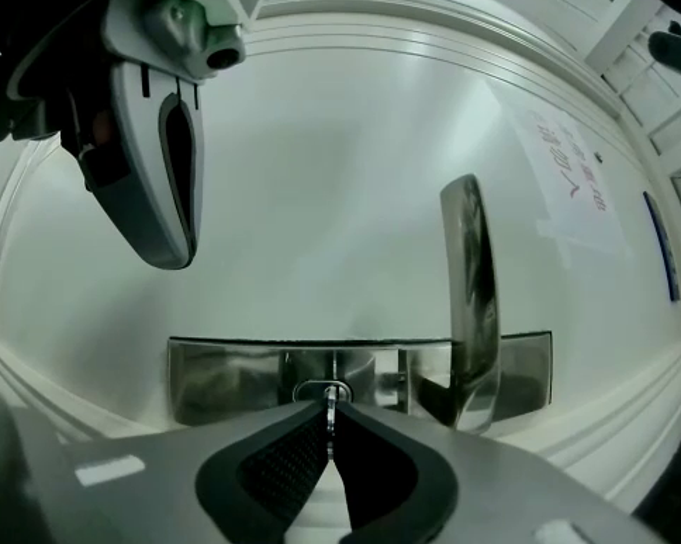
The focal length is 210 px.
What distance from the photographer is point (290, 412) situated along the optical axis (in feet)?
0.27

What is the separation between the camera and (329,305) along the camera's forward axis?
156 millimetres

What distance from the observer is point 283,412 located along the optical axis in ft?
0.27

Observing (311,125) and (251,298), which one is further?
(311,125)

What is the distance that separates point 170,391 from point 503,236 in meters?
0.32

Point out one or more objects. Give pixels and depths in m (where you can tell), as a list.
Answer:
- round keyhole [318, 392]: 0.127 m
- steel lock plate [225, 376]: 0.131 m
- lever handle [469, 293]

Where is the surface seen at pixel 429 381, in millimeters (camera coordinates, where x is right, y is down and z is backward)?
(59, 71, -121)

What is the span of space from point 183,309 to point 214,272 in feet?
0.14

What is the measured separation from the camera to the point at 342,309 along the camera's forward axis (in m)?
0.16

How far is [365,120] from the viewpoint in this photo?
0.20 metres

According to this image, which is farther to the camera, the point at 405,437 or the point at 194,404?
the point at 194,404

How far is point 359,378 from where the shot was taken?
5.12 inches

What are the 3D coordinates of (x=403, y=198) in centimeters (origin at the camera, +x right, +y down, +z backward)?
(5.4, -6.5, -18.0)

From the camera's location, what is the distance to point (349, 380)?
0.425ft

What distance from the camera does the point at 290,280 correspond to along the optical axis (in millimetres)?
161

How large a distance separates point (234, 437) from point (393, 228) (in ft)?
0.56

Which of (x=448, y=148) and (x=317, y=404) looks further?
(x=448, y=148)

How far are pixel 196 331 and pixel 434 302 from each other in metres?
0.19
